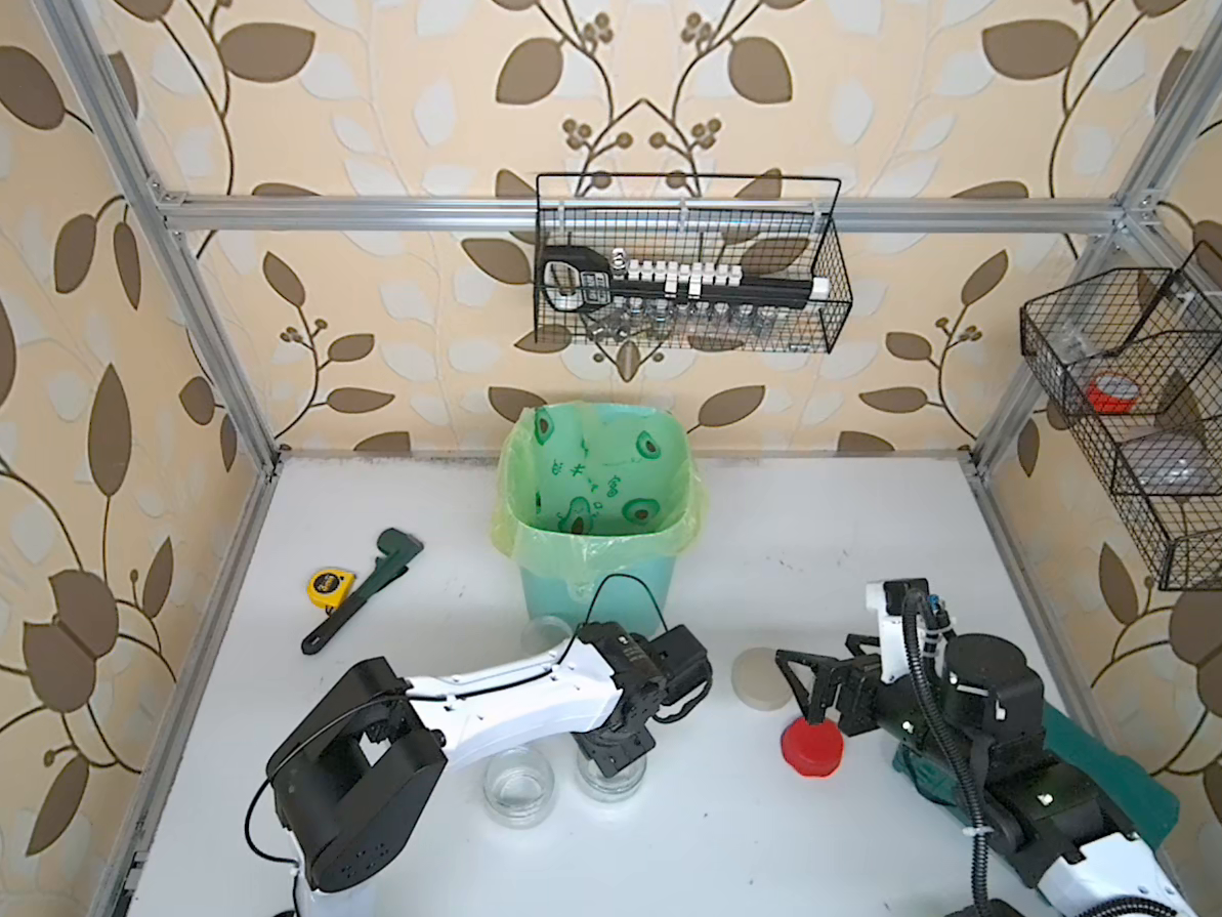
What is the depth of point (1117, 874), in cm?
50.6
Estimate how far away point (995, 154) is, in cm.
88.4
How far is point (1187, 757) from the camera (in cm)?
86.0
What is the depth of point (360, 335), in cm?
109.4
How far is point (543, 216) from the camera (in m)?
0.915
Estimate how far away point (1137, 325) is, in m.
0.872
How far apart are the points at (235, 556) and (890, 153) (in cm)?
105.7
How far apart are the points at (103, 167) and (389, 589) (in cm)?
61.0
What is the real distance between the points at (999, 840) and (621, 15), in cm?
83.9
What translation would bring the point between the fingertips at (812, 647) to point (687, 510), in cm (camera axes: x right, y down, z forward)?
-12.1, -14.0, 4.7
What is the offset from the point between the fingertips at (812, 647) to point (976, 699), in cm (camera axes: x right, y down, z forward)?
6.1, 0.8, -20.2
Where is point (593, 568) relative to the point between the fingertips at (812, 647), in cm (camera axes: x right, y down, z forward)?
-22.3, -7.9, 3.4
